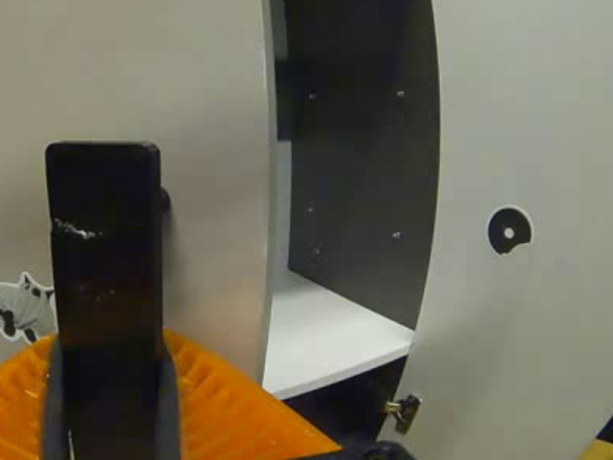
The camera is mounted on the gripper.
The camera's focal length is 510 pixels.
Prompt: Point 141,74 is it farther from camera than point 431,78? Reply YES or NO.
Response: NO

Prompt: Check: point 367,136 nearer than 100 cm to camera? Reply YES or NO.
Response: YES

Prompt: At what distance from the camera does point 273,454 appear in centimetres?
Response: ~10.3 cm

Prompt: Please tell me the depth of point 41,265 as seen from the camera. [centimetres]
Response: ~17.4 cm

Prompt: Point 2,429 or point 295,206, farther from camera?
Response: Point 295,206

Prompt: How far off is point 431,78 from point 295,206 in centimetres?
Response: ~29.7 cm

Prompt: How far is point 141,74 away from point 2,429 in centimetres?
Response: ~13.5 cm

